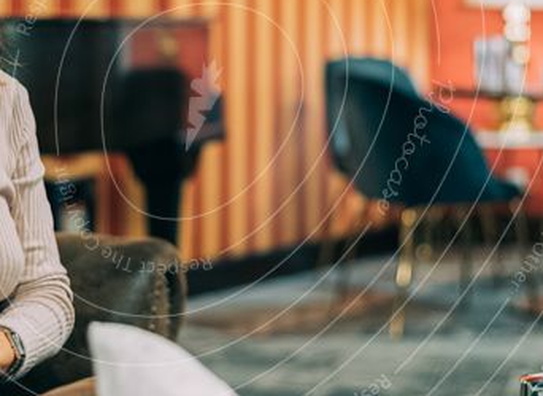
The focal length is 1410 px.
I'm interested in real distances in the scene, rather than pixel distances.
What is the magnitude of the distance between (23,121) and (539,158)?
13.0ft

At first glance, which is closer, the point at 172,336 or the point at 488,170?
the point at 172,336

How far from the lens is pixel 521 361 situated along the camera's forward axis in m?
3.28

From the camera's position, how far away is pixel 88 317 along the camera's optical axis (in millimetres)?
1701

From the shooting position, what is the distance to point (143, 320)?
168cm

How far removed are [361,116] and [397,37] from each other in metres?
1.42

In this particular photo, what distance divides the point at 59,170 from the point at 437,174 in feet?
3.36

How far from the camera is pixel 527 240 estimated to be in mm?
5293

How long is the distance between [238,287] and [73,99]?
1.09m

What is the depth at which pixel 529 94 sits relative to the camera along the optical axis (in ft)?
13.6

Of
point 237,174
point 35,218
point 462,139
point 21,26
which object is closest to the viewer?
point 35,218

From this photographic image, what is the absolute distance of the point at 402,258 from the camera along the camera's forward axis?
171 inches

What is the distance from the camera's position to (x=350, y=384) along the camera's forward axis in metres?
3.12

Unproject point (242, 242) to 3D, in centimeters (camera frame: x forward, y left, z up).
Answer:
(445, 9, -14)

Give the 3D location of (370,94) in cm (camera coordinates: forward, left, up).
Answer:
(385, -27, 28)

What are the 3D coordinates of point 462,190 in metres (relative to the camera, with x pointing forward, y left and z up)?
(3.82, -0.51, 0.02)

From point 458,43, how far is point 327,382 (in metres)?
2.54

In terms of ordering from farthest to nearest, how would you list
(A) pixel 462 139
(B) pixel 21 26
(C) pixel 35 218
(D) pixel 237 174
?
(D) pixel 237 174
(A) pixel 462 139
(B) pixel 21 26
(C) pixel 35 218

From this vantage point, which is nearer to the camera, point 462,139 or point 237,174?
point 462,139

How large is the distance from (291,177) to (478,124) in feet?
2.97

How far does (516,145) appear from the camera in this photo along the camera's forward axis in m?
4.57

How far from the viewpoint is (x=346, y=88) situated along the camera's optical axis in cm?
381
